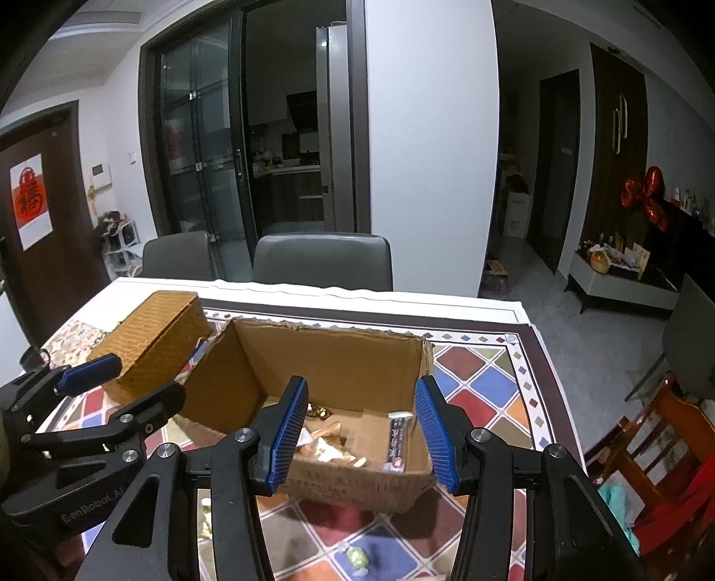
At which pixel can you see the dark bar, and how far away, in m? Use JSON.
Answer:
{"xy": [397, 436], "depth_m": 0.304}

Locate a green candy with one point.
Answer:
(358, 556)

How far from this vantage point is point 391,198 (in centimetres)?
122.4

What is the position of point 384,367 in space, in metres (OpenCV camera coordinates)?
(0.026, 0.066, 0.302)

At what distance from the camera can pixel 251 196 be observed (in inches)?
56.66

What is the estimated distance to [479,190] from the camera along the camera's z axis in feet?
3.666

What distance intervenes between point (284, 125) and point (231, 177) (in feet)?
7.444

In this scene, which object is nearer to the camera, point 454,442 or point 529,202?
point 454,442

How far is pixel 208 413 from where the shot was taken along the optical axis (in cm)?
25.4

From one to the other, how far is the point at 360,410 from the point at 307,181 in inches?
129.02

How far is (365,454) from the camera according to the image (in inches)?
11.85

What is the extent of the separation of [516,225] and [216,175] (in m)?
3.212

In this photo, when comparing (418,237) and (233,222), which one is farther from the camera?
(233,222)

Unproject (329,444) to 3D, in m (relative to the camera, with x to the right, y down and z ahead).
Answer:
(-0.037, 0.156, 0.286)

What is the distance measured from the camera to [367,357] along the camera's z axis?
298mm

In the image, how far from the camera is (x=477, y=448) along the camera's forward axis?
0.208 ft

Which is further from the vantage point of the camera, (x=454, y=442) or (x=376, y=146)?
(x=376, y=146)

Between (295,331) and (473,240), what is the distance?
1209 millimetres

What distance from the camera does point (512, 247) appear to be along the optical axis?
9.091ft
